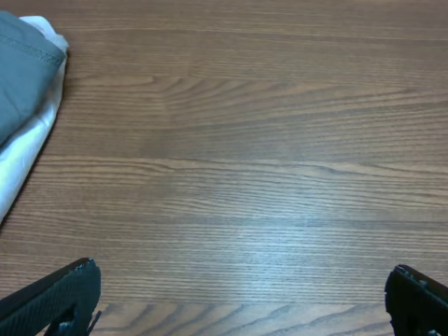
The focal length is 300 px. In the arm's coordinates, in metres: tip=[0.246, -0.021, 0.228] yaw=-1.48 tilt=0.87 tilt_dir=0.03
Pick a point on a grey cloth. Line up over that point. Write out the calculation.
Grey cloth: at (3, 59)
Going straight down, the gripper lands at: (227, 293)
Gap right in the picture: about -0.239 m
Gap up in the picture: about 0.220 m
Picture right, in the arm's axes = (cos(yaw), sin(yaw)) = (cos(-1.48), sin(-1.48)) = (0.091, -0.996)
Picture up, in the arm's axes = (-sin(yaw), cos(yaw)) = (0.996, 0.091)
Move = gap right * picture right + gap up * picture up = -0.239 * (0.091, -0.996) + 0.220 * (0.996, 0.091) = (0.197, 0.258) m
Goal = tip + move = (0.246, -0.021) + (0.197, 0.258) = (0.443, 0.237) m
Distance to move = sqrt(0.197^2 + 0.258^2) = 0.325 m
Lined up to begin with (within 0.02 m)? 0.325 >= 0.02, so no
